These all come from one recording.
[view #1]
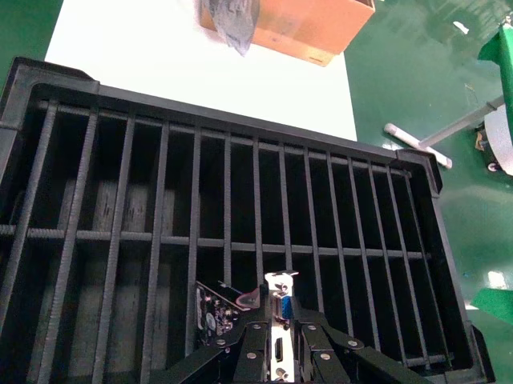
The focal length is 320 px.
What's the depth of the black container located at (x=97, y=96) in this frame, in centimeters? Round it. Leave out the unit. 34
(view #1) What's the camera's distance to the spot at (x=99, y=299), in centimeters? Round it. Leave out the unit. 40
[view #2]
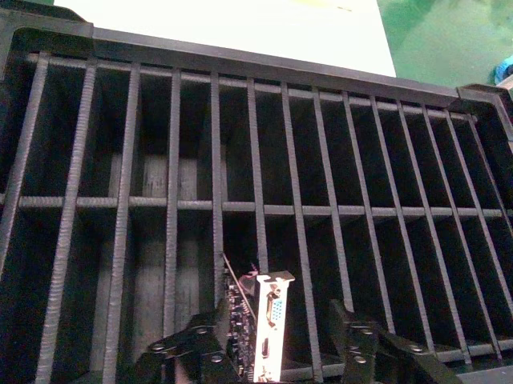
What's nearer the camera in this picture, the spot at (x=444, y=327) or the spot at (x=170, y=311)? spot at (x=170, y=311)
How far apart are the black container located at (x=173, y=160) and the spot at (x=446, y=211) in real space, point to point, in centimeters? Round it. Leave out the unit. 31
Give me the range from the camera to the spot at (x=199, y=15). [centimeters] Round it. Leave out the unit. 52
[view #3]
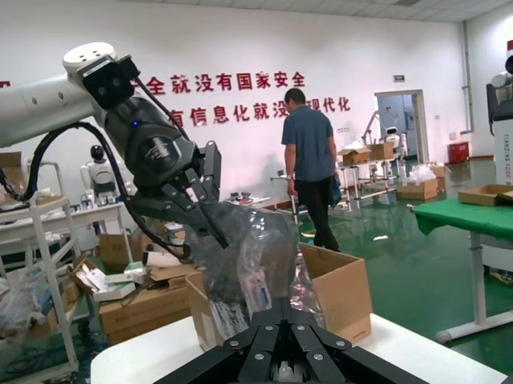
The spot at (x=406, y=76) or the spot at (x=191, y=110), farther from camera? spot at (x=406, y=76)
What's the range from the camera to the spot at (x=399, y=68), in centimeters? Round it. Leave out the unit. 633
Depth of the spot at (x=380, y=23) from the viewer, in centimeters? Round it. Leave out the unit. 610
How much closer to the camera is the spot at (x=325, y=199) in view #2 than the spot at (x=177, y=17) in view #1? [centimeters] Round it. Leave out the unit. 28
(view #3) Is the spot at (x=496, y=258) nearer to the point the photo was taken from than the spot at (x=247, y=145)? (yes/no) Yes
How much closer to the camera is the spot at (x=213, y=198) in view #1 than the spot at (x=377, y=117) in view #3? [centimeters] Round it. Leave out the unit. 571
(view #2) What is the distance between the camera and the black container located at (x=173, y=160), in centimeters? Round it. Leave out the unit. 29
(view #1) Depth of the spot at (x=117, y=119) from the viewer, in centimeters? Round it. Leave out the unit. 36
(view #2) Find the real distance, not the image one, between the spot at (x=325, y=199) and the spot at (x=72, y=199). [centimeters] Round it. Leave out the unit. 23
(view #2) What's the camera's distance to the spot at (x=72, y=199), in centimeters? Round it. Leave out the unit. 25
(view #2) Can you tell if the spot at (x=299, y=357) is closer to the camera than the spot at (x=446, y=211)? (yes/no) Yes
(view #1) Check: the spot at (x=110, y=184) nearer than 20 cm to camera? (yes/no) No
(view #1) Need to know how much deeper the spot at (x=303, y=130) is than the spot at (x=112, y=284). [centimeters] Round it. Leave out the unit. 14
